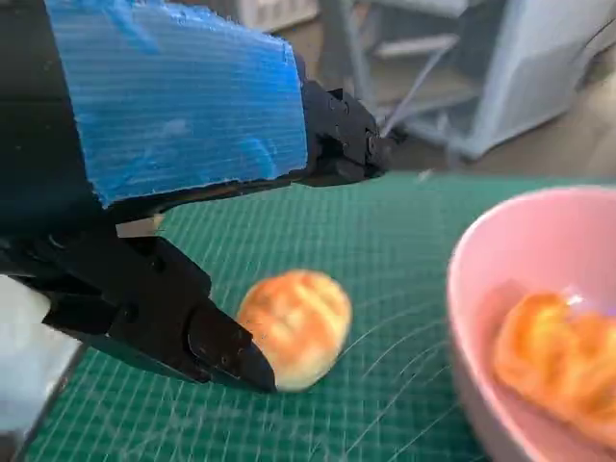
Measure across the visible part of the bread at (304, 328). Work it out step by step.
Physical size ~ 6.7 cm
Endpoints: (274, 277), (329, 370)
Size in pixels = sqrt((329 - 274)**2 + (370 - 277)**2) = 108 px
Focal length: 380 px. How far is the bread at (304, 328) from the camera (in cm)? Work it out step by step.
Depth = focal length * physical size / size in pixels = 380 * 6.7 / 108 = 23.6 cm
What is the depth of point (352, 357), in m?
0.255
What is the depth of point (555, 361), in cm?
19.3
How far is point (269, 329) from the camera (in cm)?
22.2
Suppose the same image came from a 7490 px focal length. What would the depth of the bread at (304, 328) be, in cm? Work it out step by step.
Depth = focal length * physical size / size in pixels = 7490 * 6.7 / 108 = 464.7 cm
